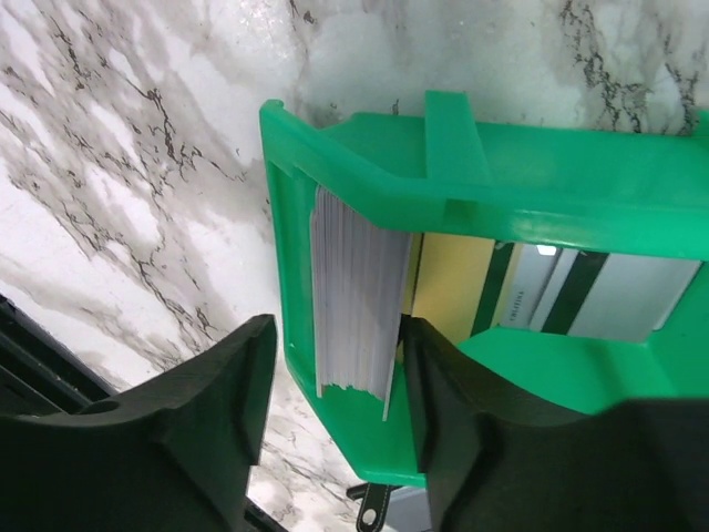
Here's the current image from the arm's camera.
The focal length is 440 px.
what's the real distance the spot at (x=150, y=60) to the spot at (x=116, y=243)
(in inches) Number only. 3.6
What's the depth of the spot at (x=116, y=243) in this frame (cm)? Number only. 20.8
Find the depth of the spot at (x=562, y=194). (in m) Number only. 0.089
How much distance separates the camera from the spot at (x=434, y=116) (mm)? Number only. 129
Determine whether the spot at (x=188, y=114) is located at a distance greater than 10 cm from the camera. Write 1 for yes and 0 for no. 1
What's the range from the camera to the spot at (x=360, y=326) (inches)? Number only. 5.5
